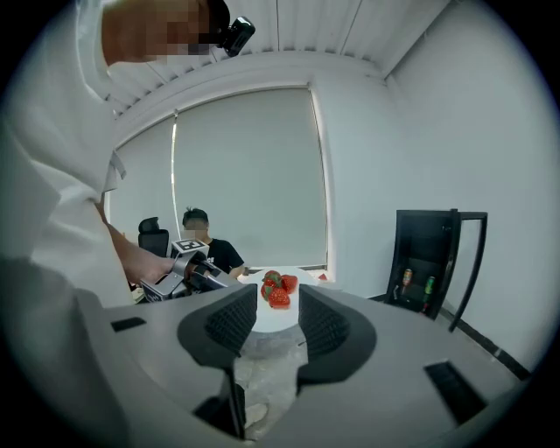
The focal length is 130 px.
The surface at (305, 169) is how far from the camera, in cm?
117.2 centimeters
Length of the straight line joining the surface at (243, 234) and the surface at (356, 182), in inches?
45.7 inches
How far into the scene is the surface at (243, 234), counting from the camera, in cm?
129.9 centimeters
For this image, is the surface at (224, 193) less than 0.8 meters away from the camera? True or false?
false
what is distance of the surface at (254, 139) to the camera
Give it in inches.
44.9 inches
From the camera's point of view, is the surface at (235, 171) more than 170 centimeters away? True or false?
false
